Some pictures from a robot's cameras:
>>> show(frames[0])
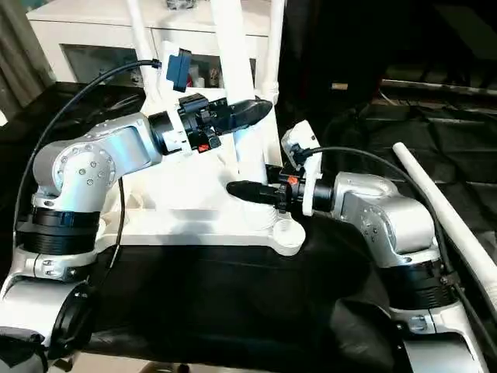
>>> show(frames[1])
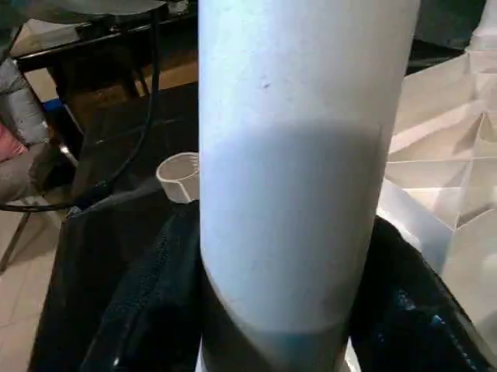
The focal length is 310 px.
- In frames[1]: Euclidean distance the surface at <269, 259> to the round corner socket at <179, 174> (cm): 31.3
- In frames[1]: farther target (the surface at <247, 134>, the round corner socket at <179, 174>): round corner socket at <179, 174>
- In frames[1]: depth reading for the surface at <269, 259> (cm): 6.4
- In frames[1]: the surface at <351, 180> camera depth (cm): 6.0
